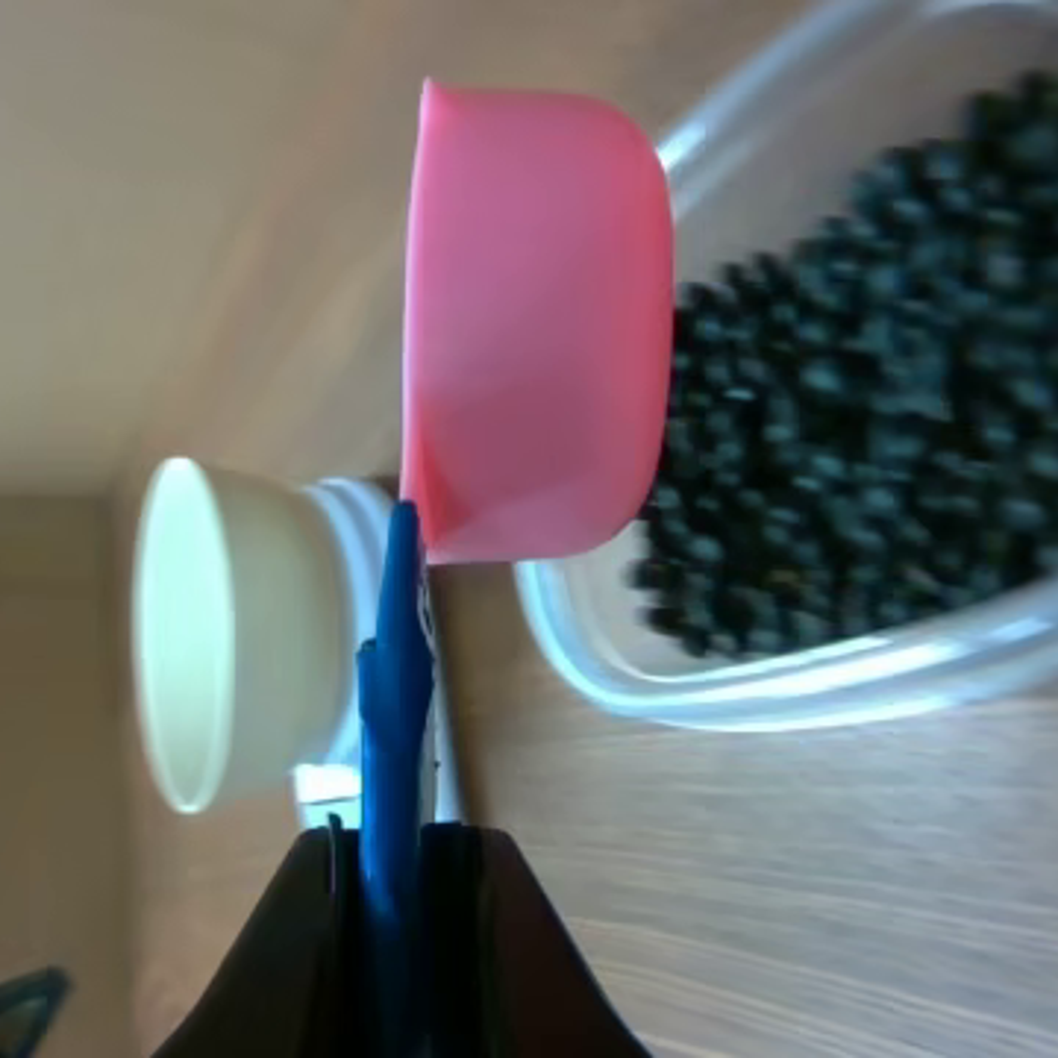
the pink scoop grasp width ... 0.04 metres
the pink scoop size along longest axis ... 0.06 metres
